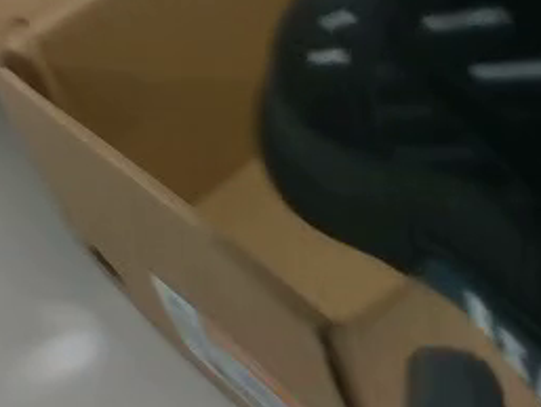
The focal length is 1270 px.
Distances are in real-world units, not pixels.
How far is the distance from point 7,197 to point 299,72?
14.34 inches

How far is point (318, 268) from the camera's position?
22.23 inches

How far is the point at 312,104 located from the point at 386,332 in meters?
0.090

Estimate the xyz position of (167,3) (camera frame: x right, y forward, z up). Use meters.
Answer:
(-0.044, 0.545, 0.086)

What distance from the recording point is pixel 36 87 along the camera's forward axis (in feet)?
1.726

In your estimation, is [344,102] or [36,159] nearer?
[344,102]

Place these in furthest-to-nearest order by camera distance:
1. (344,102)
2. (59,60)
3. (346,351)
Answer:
1. (59,60)
2. (346,351)
3. (344,102)

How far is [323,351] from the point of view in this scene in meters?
0.371

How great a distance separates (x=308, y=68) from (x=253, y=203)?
0.943 ft

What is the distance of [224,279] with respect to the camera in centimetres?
41.7

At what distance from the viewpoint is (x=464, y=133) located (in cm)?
27.2

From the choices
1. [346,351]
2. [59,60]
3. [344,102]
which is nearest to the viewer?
[344,102]

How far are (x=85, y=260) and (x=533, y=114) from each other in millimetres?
382

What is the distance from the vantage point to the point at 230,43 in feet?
1.887

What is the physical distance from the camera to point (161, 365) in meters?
0.553

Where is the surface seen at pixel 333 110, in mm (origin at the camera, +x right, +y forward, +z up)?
(15, 306, 22)

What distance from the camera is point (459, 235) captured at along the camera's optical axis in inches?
10.64

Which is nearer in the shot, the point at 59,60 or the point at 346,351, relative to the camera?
the point at 346,351

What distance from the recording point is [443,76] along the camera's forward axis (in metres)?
0.276

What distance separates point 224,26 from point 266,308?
208 mm

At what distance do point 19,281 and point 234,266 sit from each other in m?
0.239

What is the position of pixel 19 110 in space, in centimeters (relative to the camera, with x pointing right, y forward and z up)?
(-10.1, 51.6, 3.7)

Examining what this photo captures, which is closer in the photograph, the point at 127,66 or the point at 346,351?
the point at 346,351
